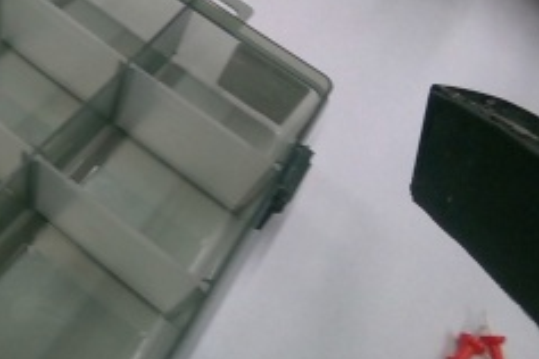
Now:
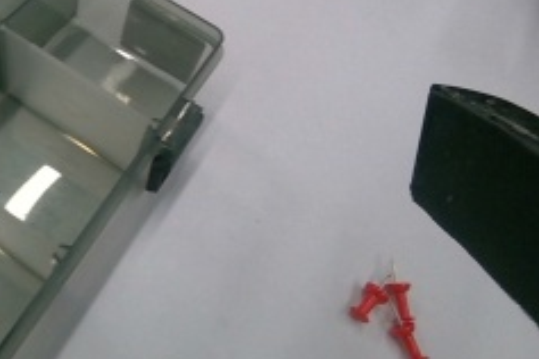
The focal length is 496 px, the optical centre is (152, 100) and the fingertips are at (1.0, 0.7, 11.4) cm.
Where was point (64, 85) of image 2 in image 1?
[183, 121]
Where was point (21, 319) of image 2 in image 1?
[171, 353]
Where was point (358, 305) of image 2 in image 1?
[453, 355]
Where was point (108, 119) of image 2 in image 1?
[224, 158]
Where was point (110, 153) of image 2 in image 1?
[218, 192]
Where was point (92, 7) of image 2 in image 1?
[194, 47]
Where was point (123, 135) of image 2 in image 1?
[238, 175]
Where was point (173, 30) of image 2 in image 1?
[279, 75]
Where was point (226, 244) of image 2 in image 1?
[324, 286]
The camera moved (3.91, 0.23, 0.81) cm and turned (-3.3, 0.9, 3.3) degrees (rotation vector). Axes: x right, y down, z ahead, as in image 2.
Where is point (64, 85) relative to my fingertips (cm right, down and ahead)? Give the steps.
In image 1: (183, 121)
Lens distortion: small
Corrected for the turn = (183, 121) rotated by (3.3, -0.9, -3.3) degrees = (176, 91)
Disparity in x = 176 - 64 = 112 px
Pixels from centre = 176 - 152 = 24 px
Depth = (focal length * move right - pixels from centre * move ahead) / disparity = (496 * 3.91 - 24 * 0.81) / 112 = (1939.36 - 19.44) / 112 = 1919.92 / 112 = 17.1 cm
Right of the camera = (x - centre x) * depth / focal length = (64 - 152) * 17.1 / 496 = -3.0 cm
Down from the camera = (y - centre y) * depth / focal length = (85 - 100) * 17.1 / 496 = -0.5 cm
Offset = (right, down, depth) - fingertips = (-3.0, -0.5, 17.1) - (1.0, 0.7, 11.4) = (-4.0, -1.2, 5.7) cm
Between the fingers? no
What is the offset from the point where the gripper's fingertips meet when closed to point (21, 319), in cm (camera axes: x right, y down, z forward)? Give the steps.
In image 1: (171, 353)
Lens distortion: small
Corrected for the turn = (171, 353) rotated by (3.3, -0.9, -3.3) degrees = (176, 317)
Disparity in x = 176 - 21 = 155 px
Pixels from centre = 176 - 152 = 24 px
Depth = (focal length * move right - pixels from centre * move ahead) / disparity = (496 * 3.91 - 24 * 0.81) / 155 = (1939.36 - 19.44) / 155 = 1919.92 / 155 = 12.4 cm
Right of the camera = (x - centre x) * depth / focal length = (21 - 152) * 12.4 / 496 = -3.3 cm
Down from the camera = (y - centre y) * depth / focal length = (319 - 100) * 12.4 / 496 = 5.5 cm
Offset = (right, down, depth) - fingertips = (-3.3, 5.5, 12.4) - (1.0, 0.7, 11.4) = (-4.3, 4.8, 1.0) cm
Between the fingers? no
